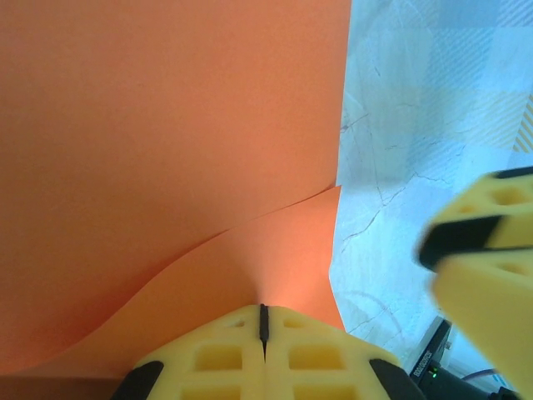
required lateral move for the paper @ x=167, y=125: left
